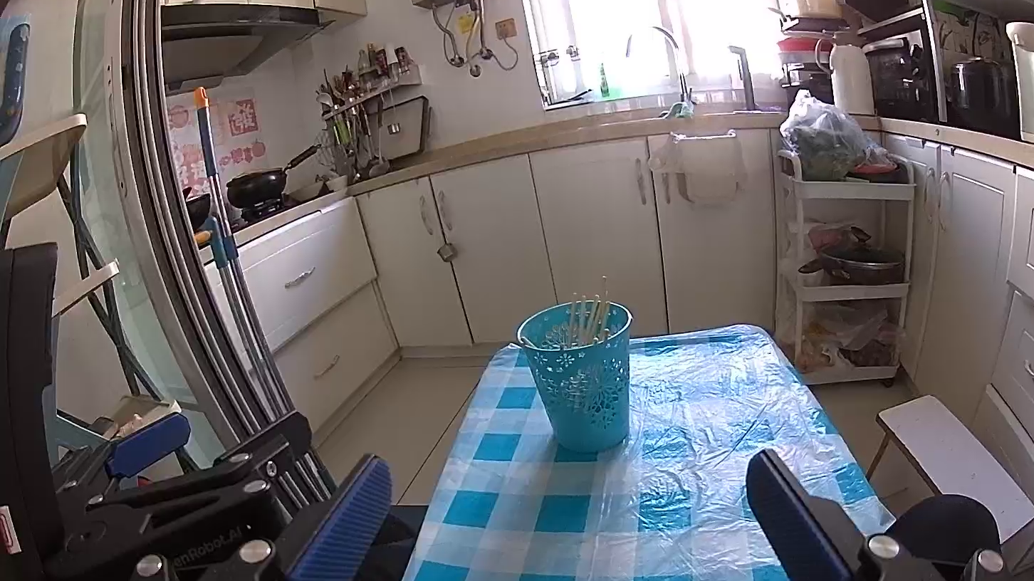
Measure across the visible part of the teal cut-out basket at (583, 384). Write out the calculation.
Physical size ≈ 11.0 cm
Opposite edges: (533, 378), (628, 378)
Size in pixels = 628 − 533 = 95 px
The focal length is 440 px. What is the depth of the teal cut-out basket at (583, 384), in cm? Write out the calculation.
Depth = focal length × physical size / size in pixels = 440 × 11.0 / 95 = 50.9 cm
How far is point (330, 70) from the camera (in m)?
1.696
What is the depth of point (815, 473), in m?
0.415
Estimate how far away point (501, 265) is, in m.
1.493
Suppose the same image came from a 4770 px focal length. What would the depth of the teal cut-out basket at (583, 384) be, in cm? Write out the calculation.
Depth = focal length × physical size / size in pixels = 4770 × 11.0 / 95 = 552.3 cm
